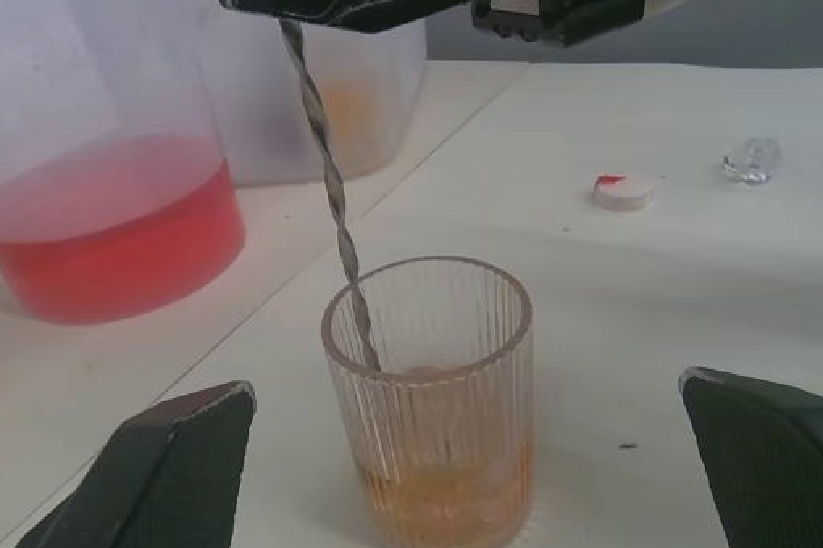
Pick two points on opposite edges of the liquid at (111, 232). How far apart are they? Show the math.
True span ~ 14.8 cm
Edge pixels: (1, 269), (232, 192)
Span in pixels = sqrt((232 - 1)**2 + (269 - 192)**2) = 243 px
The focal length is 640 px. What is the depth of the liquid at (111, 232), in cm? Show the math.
Distance from the camera = focal length * true span / span in pixels = 640 * 14.8 / 243 = 39.0 cm
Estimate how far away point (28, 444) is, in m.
0.33
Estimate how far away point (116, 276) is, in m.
0.38
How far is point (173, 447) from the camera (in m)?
0.07
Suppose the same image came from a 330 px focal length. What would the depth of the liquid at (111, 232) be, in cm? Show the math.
Distance from the camera = focal length * true span / span in pixels = 330 * 14.8 / 243 = 20.1 cm
